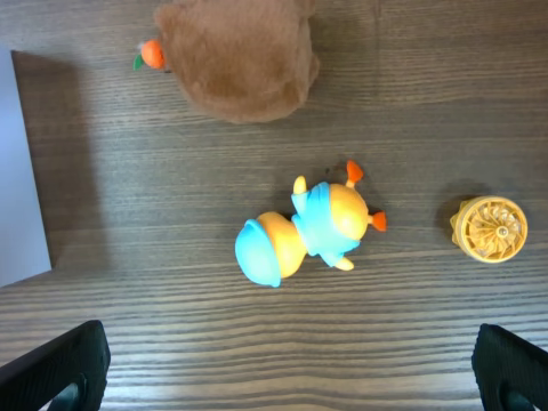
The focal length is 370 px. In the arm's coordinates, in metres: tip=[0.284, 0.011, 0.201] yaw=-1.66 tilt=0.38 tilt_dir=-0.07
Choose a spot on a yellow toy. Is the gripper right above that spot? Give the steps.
Yellow toy: pixel (323, 232)
Where the gripper would land: (296, 240)
Error right in the image ≈ 0.019 m
Error up in the image ≈ 0.007 m
Image right, in the arm's axes = (cos(yaw), sin(yaw)) = (cos(-1.66), sin(-1.66)) = (-0.089, -0.996)
Image up, in the arm's axes = (-sin(yaw), cos(yaw)) = (0.996, -0.089)
Move = error right × image right + error up × image up = 0.019 × (-0.089, -0.996) + 0.007 × (0.996, -0.089) = (0.005, -0.020) m
Goal = tip + move = (0.284, 0.011) + (0.005, -0.020) = (0.289, -0.009) m
Distance to move = √(0.005² + (-0.020)²) = 0.021 m
Lined up (within 0.02 m)? 0.021 ≥ 0.02, so no
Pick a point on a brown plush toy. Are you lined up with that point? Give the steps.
Brown plush toy: pixel (242, 62)
Where the gripper would land: (296, 240)
Error right in the image ≈ -0.032 m
Error up in the image ≈ 0.112 m
Image right, in the arm's axes = (cos(yaw), sin(yaw)) = (cos(-1.66), sin(-1.66)) = (-0.089, -0.996)
Image up, in the arm's axes = (-sin(yaw), cos(yaw)) = (0.996, -0.089)
Move = error right × image right + error up × image up = -0.032 × (-0.089, -0.996) + 0.112 × (0.996, -0.089) = (0.114, 0.022) m
Goal = tip + move = (0.284, 0.011) + (0.114, 0.022) = (0.398, 0.033) m
Distance to move = √(0.114² + 0.022²) = 0.116 m
Lined up (within 0.02 m)? 0.116 ≥ 0.02, so no
